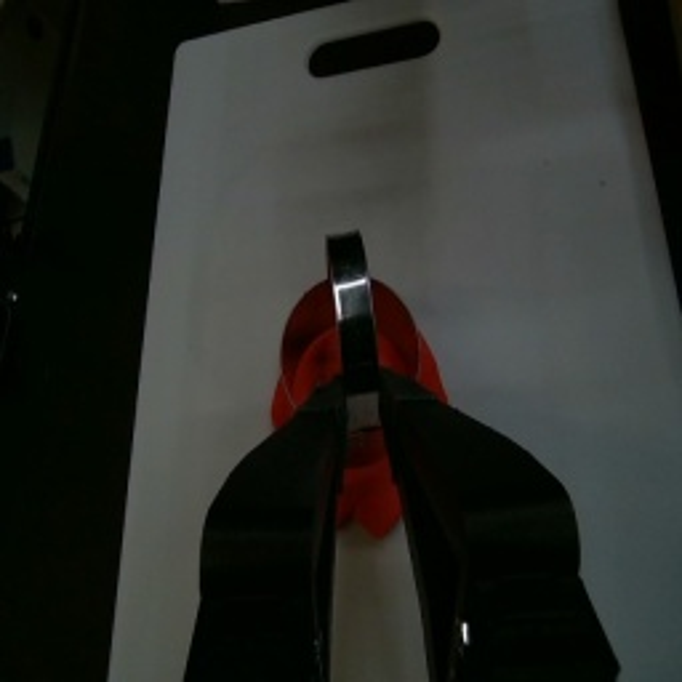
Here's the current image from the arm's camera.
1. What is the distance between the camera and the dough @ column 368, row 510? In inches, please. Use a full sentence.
The range from the camera to the dough @ column 368, row 510 is 7.3 inches.
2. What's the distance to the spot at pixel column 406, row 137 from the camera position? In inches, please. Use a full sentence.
In camera coordinates, the spot at pixel column 406, row 137 has a depth of 9.5 inches.
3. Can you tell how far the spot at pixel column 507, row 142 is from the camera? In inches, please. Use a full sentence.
From the lens, the spot at pixel column 507, row 142 is about 9.0 inches away.
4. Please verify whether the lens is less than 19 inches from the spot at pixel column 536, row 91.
Yes.
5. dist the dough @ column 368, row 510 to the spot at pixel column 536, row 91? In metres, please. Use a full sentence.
The direct distance between the dough @ column 368, row 510 and the spot at pixel column 536, row 91 works out to 0.194 metres.
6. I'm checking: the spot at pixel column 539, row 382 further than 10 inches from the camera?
No.
